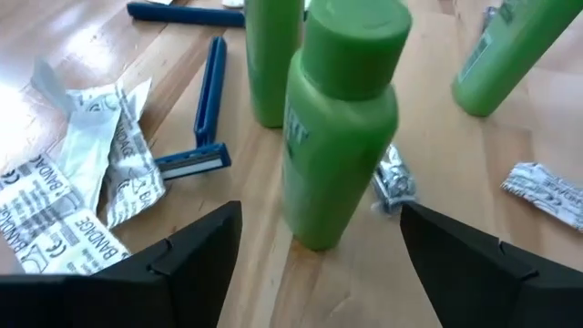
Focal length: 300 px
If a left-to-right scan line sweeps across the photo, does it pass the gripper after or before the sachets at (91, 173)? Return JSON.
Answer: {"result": "after"}
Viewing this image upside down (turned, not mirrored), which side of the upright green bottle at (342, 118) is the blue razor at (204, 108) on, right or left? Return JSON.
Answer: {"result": "right"}
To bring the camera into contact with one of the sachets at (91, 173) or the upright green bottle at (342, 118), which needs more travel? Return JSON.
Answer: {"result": "the sachets"}
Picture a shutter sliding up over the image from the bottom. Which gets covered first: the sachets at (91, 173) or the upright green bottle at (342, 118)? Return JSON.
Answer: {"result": "the sachets"}
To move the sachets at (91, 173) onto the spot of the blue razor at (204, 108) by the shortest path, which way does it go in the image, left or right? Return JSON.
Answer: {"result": "right"}
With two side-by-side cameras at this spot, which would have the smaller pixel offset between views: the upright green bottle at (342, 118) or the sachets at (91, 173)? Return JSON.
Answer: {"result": "the sachets"}
